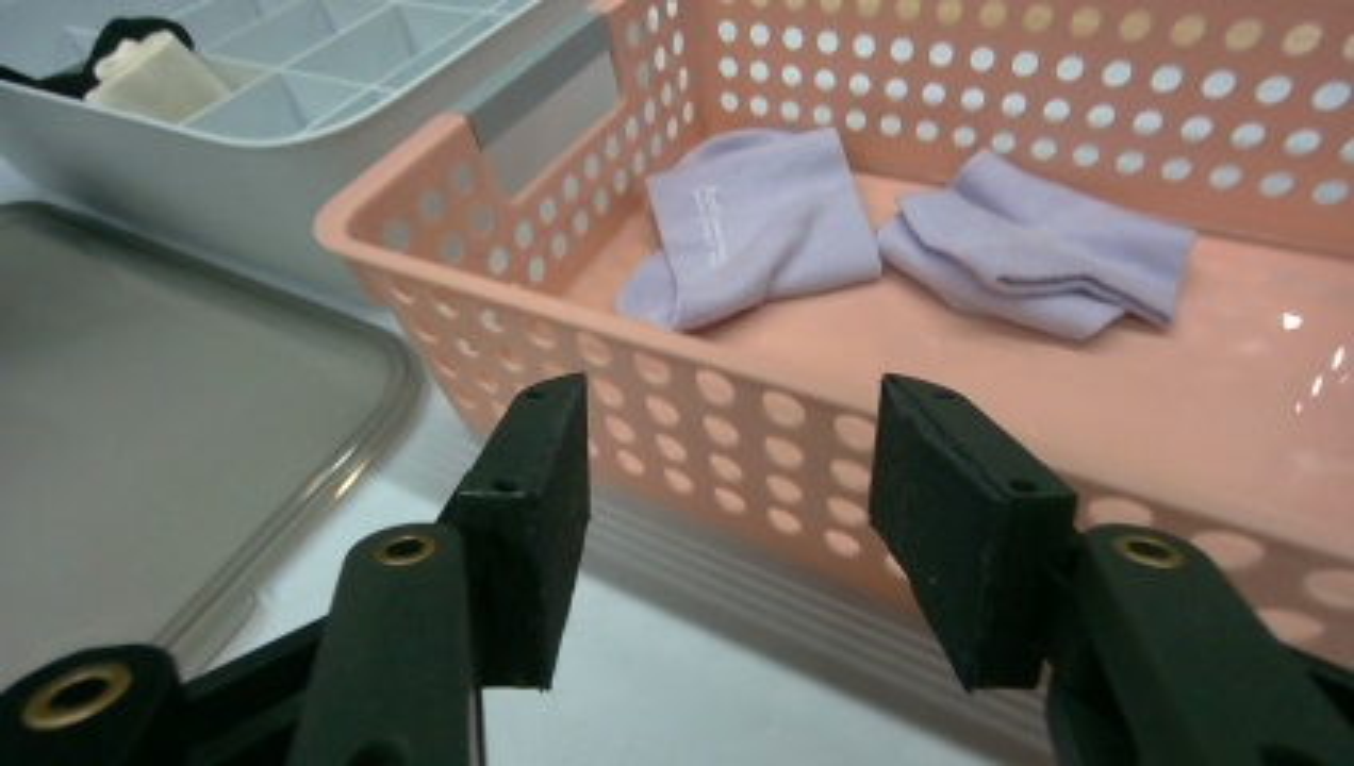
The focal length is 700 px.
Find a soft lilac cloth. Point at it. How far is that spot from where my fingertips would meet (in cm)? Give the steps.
Where the fingertips would meet: pixel (729, 435), depth ≈ 11.2 cm
Soft lilac cloth: pixel (1036, 256), depth ≈ 22.6 cm
Ahead = object depth - fingertip depth = 22.6 - 11.2 = 11.4 cm
Right of the fingertips ≈ 11.0 cm
Down from the fingertips ≈ -5.0 cm
Total distance = √(ahead² + right² + down²) = √(11.4² + 11.0² + (-5.0)²) = 16.6 cm
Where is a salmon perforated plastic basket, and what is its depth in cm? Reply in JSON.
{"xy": [1167, 103], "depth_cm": 23.7}
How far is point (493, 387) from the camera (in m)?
0.199
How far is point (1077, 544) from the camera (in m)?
0.070
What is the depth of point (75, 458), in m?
0.242
